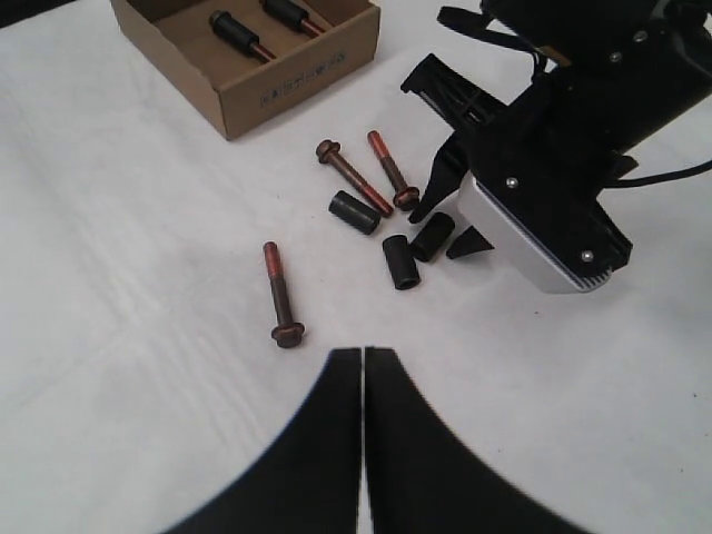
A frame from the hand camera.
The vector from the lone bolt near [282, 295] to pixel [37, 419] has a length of 5.7 inches.
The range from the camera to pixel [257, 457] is 11.7 inches.
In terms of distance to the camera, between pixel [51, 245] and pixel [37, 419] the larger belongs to pixel [51, 245].
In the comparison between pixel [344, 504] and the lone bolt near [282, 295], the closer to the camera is pixel [344, 504].
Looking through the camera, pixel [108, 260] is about 13.7 inches away.
